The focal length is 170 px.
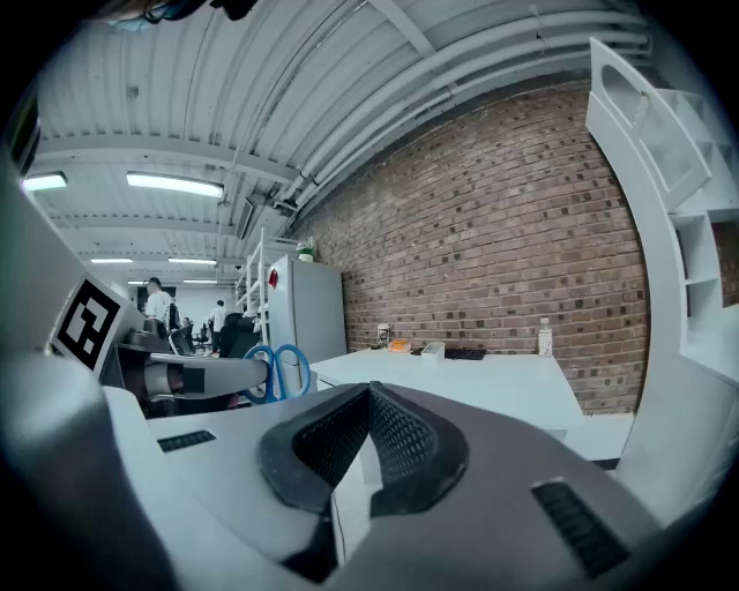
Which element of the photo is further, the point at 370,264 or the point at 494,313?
the point at 370,264

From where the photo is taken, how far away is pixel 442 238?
3.363 feet

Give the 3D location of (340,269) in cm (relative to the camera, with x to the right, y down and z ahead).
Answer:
(-28.9, -26.1, 161.8)

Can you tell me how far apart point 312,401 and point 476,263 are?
3.466 feet

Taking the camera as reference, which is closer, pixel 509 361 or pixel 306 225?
pixel 509 361

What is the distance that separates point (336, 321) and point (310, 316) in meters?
0.266

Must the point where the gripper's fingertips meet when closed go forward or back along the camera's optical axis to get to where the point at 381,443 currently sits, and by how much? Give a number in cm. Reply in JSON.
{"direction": "back", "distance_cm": 2.1}

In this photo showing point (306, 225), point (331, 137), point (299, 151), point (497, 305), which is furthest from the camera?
point (306, 225)

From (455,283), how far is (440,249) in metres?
0.234

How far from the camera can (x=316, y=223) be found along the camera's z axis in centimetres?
207.7

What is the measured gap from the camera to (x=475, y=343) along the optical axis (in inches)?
35.32

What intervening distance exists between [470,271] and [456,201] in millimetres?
455

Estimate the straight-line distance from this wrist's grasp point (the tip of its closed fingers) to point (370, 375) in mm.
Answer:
762

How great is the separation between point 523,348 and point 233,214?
157.08 inches

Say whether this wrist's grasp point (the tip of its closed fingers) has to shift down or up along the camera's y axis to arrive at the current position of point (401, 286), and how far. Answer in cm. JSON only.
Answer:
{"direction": "up", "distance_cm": 12.7}

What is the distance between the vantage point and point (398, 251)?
125.3 centimetres

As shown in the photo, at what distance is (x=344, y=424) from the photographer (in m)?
0.078

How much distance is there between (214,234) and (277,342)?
305.5cm

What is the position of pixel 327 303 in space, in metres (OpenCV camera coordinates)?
(-0.370, 0.050, 1.463)

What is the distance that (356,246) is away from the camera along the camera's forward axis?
156.8cm

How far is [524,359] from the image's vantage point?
0.629 m

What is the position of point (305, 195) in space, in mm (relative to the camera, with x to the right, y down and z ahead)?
(-769, -1199, 1821)

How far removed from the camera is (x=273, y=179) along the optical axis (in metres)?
1.686

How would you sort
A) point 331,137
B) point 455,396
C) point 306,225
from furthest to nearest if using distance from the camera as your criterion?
1. point 306,225
2. point 331,137
3. point 455,396

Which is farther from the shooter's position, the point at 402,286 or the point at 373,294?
the point at 373,294

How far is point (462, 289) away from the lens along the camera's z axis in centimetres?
95.2

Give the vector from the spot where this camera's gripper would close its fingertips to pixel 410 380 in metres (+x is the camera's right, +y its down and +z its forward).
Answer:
(0.176, 0.300, 0.583)
